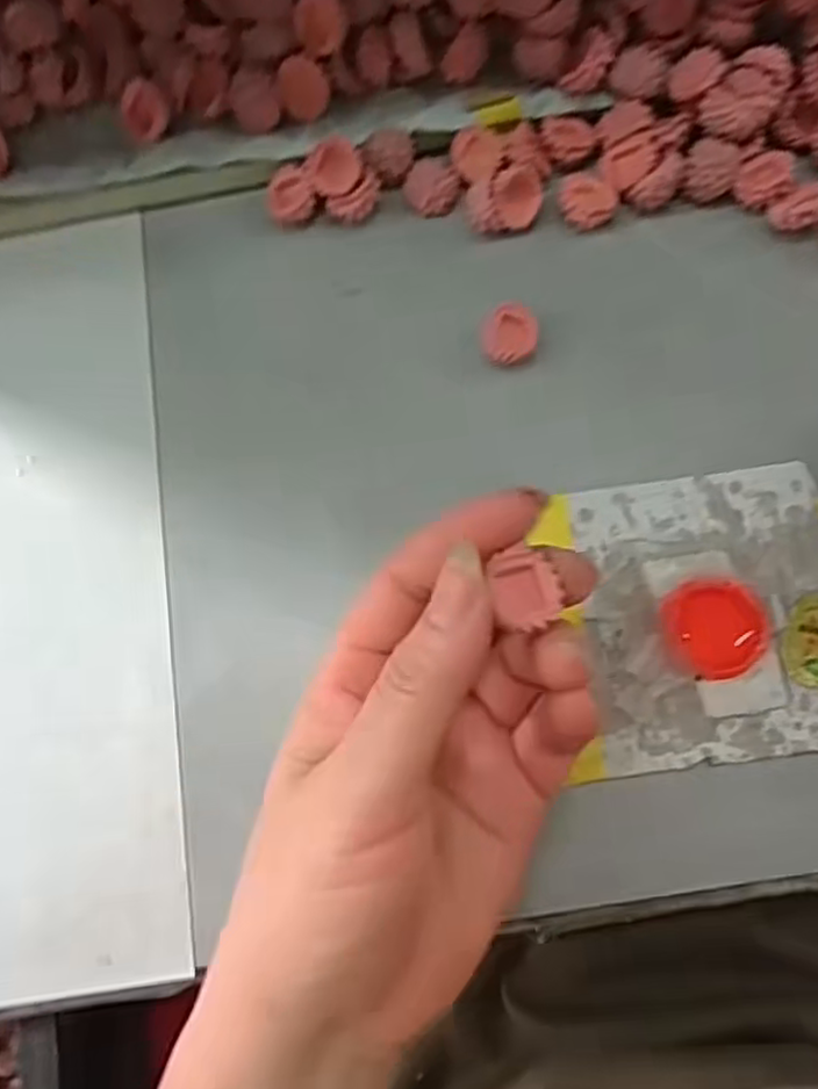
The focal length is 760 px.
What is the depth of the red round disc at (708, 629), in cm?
23.2
